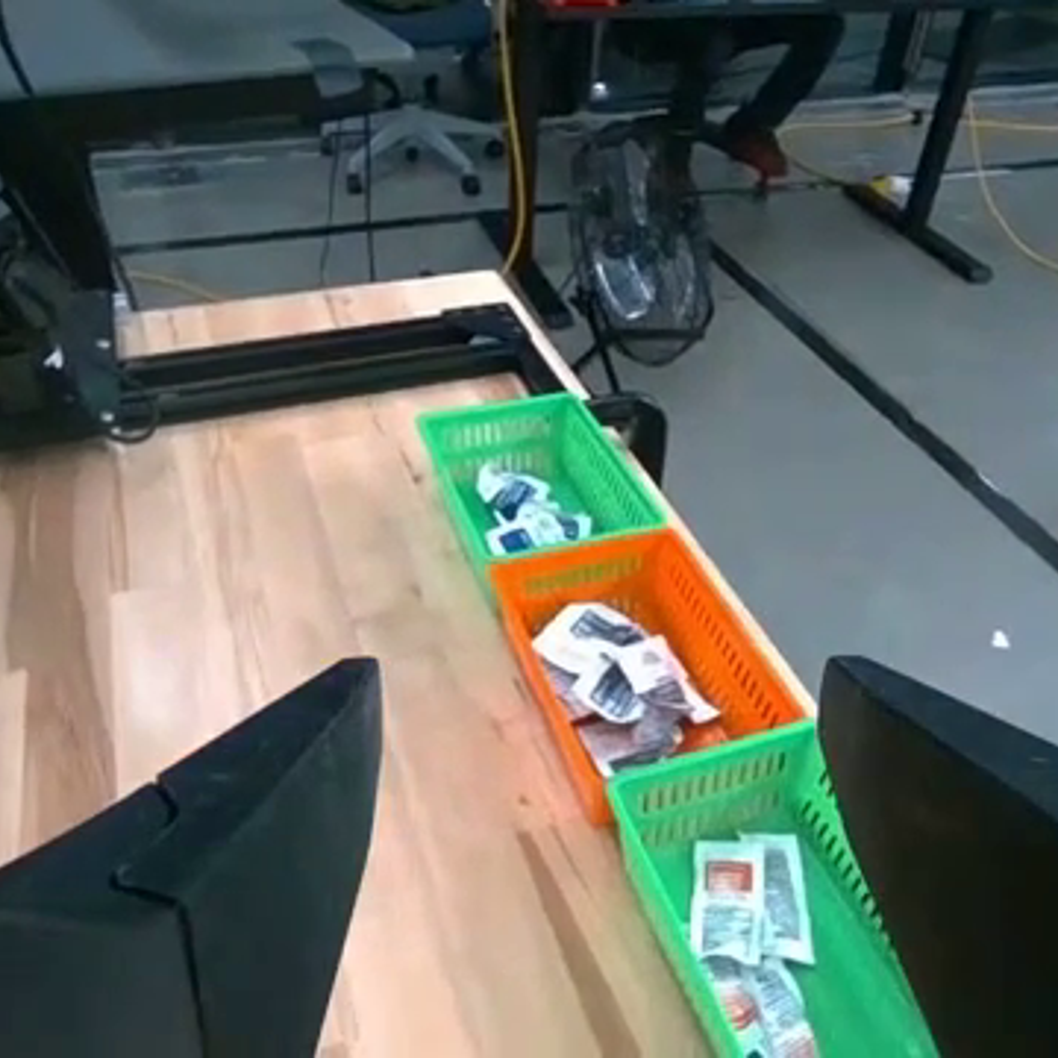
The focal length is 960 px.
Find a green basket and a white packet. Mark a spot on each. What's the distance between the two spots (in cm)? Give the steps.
Green basket: pixel (733, 789), depth ≈ 43.9 cm
White packet: pixel (727, 862), depth ≈ 43.5 cm
Difference across the image ≈ 3.3 cm
Depth difference = 43.9 - 43.5 = 0.4 cm
Total distance = √(difference across the image² + depth difference²) = √(3.3² + 0.4²) = 3.3 cm
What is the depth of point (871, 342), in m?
2.596
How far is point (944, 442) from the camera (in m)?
2.230
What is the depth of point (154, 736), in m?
0.489
